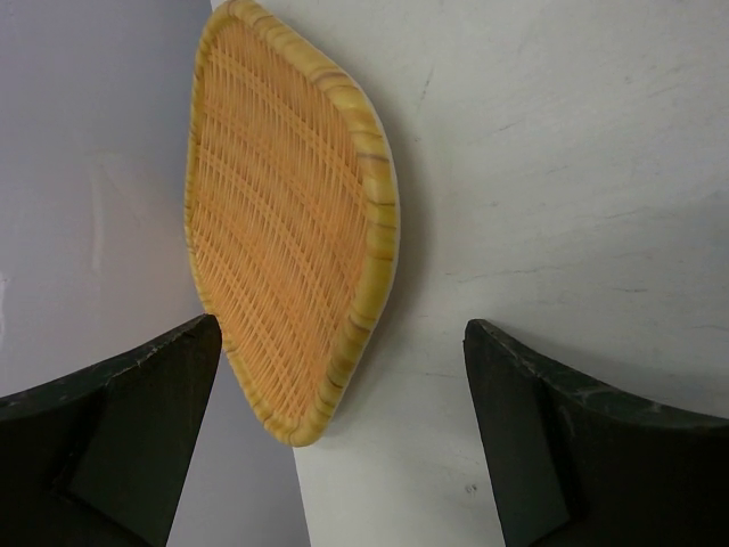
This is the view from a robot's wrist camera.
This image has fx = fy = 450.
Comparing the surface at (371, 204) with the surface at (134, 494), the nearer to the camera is the surface at (134, 494).
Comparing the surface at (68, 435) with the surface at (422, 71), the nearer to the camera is the surface at (68, 435).
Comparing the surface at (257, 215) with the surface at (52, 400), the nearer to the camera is the surface at (52, 400).
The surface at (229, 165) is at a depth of 27.3 cm.
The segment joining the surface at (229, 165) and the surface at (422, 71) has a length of 15.5 cm.
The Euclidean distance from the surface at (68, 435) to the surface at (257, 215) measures 20.0 cm.
